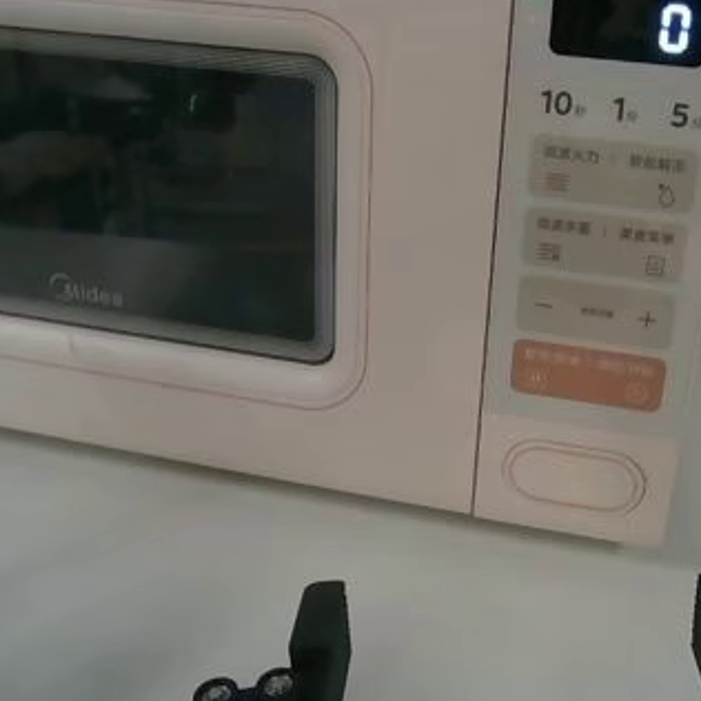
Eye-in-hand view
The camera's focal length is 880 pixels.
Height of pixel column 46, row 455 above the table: 0.0 cm
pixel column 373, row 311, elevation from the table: 10.1 cm
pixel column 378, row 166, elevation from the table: 15.9 cm
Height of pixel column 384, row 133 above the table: 17.2 cm
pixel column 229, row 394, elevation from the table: 5.3 cm
